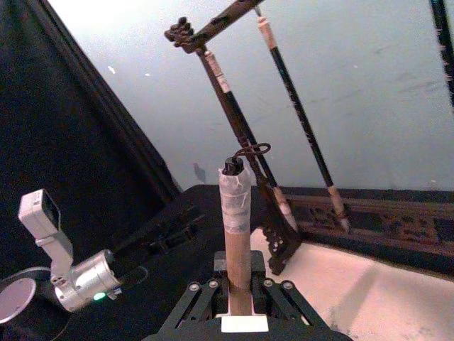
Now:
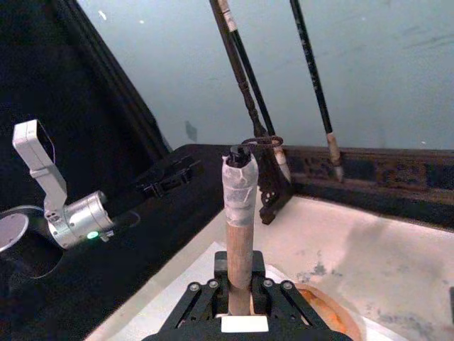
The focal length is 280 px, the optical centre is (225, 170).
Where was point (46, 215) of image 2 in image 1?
[52, 280]
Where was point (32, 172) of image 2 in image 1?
[37, 241]
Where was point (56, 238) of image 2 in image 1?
[62, 302]
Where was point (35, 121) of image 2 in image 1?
[40, 191]
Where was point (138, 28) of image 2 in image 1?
[144, 80]
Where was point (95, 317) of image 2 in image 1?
out of view
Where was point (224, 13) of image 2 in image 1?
[217, 76]
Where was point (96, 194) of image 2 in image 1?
[102, 253]
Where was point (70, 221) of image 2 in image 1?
[76, 283]
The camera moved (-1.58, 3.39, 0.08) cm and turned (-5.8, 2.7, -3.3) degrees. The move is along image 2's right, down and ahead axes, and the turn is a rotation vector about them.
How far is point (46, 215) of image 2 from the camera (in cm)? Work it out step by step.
In image 1: (52, 280)
Lens distortion: small
Without the rotation = (52, 280) rotated by (5.8, -2.7, 3.3) degrees = (34, 241)
Disparity in y = 241 − 215 = 26 px
Pixels from centre = 241 − 170 = 71 px
Depth = (focal length × move down − pixels from centre × move ahead) / disparity = (280 × 3.39 − 71 × 0.08) / 26 = (949.2 − 5.68) / 26 = 943.52 / 26 = 36.3 cm
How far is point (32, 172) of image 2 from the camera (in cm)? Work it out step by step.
In image 1: (37, 241)
Lens distortion: small
Without the rotation = (37, 241) rotated by (5.8, -2.7, 3.3) degrees = (18, 202)
Disparity in y = 202 − 172 = 30 px
Pixels from centre = 202 − 170 = 32 px
Depth = (focal length × move down − pixels from centre × move ahead) / disparity = (280 × 3.39 − 32 × 0.08) / 30 = (949.2 − 2.56) / 30 = 946.64 / 30 = 31.6 cm
